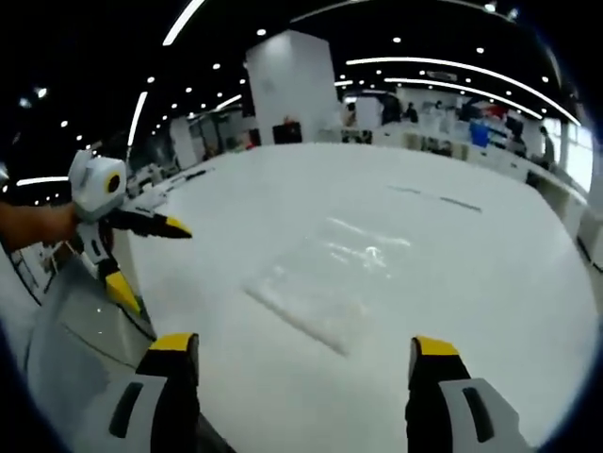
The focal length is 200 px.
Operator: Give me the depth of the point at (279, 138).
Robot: 96.2 inches
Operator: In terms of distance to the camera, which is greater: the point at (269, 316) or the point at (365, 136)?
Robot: the point at (365, 136)
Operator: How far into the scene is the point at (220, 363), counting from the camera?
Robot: 6.8 inches
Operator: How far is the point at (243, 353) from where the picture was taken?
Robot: 7.2 inches
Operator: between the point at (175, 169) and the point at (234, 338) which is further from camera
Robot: the point at (175, 169)
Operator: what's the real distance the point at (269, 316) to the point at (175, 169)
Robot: 207.3 inches
